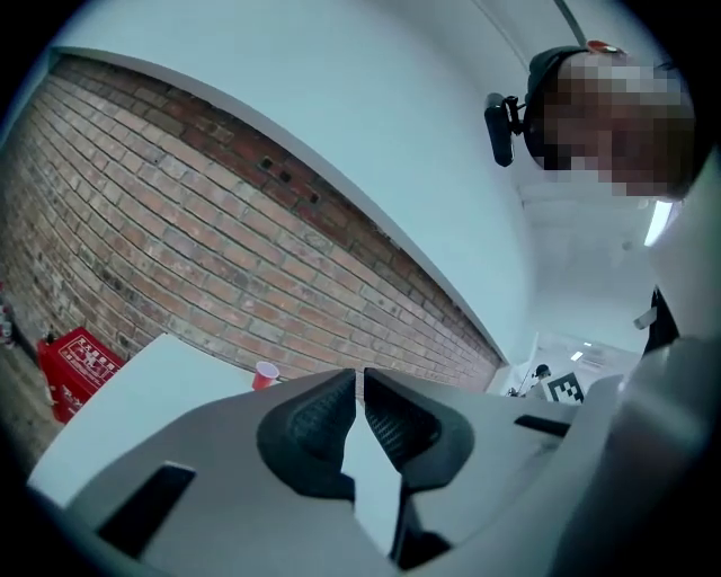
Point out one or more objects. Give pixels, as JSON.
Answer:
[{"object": "brick wall", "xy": [168, 202]}]

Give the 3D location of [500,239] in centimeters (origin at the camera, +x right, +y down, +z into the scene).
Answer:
(107.2, -36.4, 106.6)

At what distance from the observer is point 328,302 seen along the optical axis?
0.650 meters

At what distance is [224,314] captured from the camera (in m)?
0.474

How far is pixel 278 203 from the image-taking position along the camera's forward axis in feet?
1.666

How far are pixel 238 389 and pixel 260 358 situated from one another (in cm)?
14.5

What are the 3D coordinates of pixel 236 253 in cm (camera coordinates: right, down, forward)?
(-40.1, -10.8, 46.9)

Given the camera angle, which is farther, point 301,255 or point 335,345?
point 335,345

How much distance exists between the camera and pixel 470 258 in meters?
0.848

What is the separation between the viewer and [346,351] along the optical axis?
0.721m

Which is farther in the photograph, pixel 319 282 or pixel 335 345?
pixel 335 345

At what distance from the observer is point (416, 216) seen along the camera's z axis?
0.609 m

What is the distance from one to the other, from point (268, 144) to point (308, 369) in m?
0.865

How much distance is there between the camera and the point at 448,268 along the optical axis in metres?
0.754

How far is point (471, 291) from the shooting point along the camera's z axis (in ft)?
2.952

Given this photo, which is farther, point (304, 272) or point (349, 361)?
point (349, 361)

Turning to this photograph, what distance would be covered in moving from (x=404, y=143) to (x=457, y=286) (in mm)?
709

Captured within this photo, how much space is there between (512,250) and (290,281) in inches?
70.51
